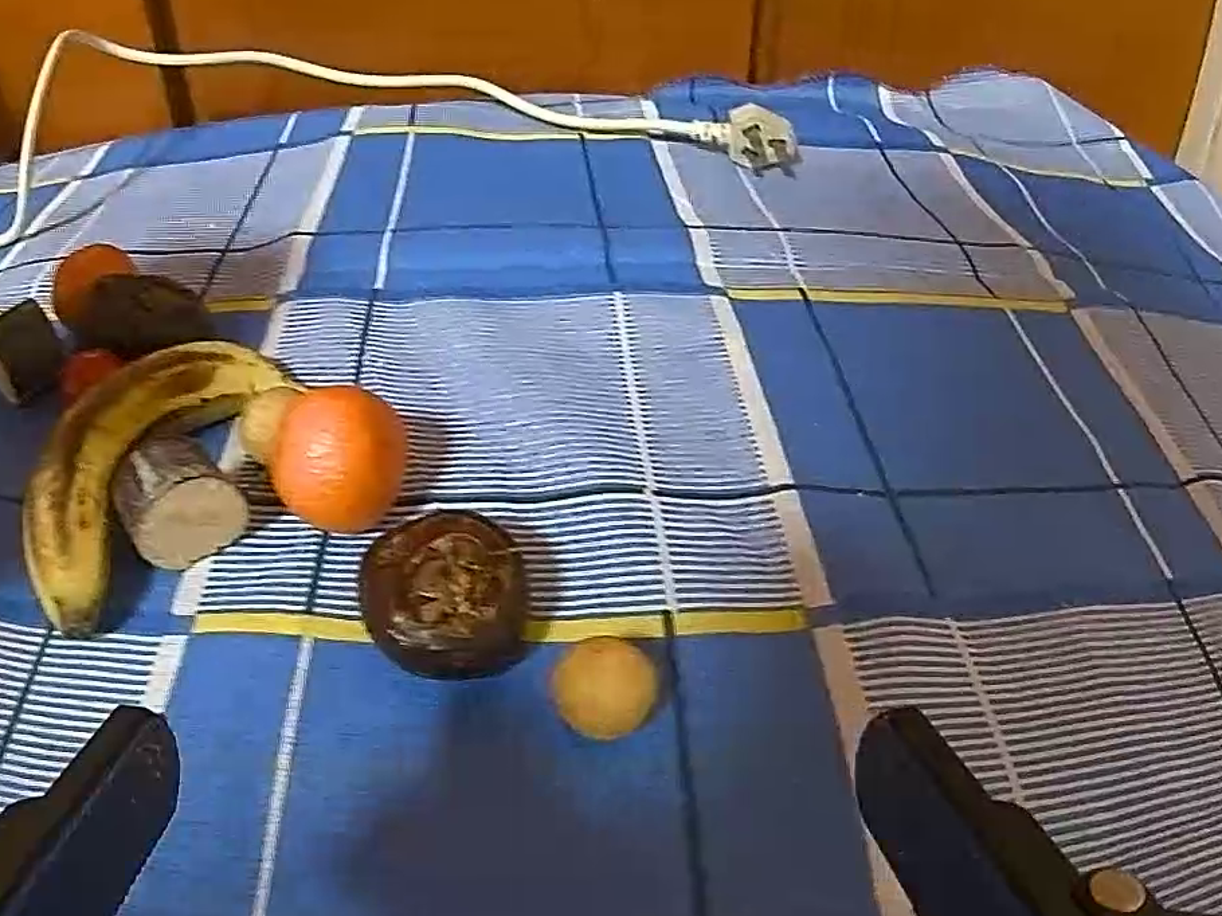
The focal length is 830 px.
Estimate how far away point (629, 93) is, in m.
0.493
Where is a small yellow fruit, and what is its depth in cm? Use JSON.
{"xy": [603, 682], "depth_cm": 17.6}
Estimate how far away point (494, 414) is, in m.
0.269
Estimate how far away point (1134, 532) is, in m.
0.221
